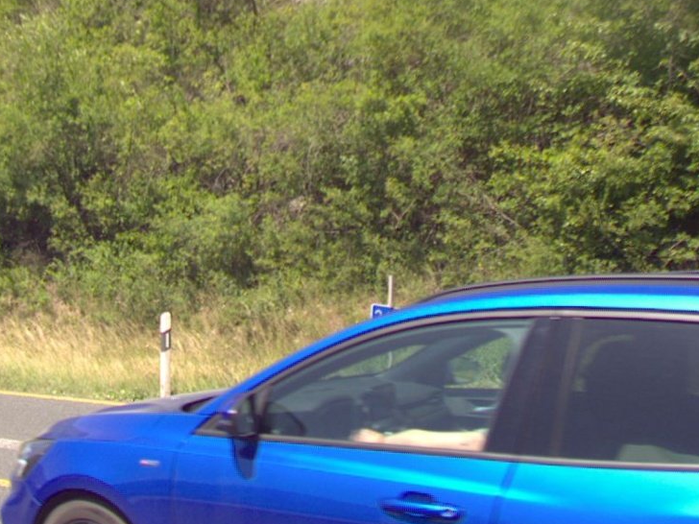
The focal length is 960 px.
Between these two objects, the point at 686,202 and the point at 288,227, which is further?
the point at 288,227

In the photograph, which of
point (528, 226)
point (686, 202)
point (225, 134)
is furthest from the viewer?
point (225, 134)

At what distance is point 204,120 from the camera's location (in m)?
16.0

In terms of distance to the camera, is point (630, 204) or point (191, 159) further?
point (191, 159)

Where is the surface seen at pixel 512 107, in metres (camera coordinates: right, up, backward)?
(2.04, 1.96, -13.38)

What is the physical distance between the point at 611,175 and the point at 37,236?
1073 centimetres

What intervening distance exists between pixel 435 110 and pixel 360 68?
169 centimetres

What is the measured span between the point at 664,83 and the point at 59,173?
10912 mm

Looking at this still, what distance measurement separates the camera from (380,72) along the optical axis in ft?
46.4

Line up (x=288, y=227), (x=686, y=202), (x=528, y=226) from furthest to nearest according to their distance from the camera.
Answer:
(x=288, y=227), (x=528, y=226), (x=686, y=202)

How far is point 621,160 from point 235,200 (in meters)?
5.32

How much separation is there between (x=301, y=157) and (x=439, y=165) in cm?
249

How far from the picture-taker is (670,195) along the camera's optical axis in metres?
12.0

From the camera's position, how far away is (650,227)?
40.7 feet

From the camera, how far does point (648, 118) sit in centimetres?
1235

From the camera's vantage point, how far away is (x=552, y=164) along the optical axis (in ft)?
40.9

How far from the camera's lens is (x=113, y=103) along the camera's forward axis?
17.9 meters

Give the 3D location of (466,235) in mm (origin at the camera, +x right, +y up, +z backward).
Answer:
(1495, 339, -13519)

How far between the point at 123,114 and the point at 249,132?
3424 mm

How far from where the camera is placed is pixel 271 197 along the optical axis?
15776 mm

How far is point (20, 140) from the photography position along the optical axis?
1654 centimetres

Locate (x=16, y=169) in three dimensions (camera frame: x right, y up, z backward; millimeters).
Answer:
(-6005, 1663, -16664)

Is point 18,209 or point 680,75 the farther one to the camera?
point 18,209
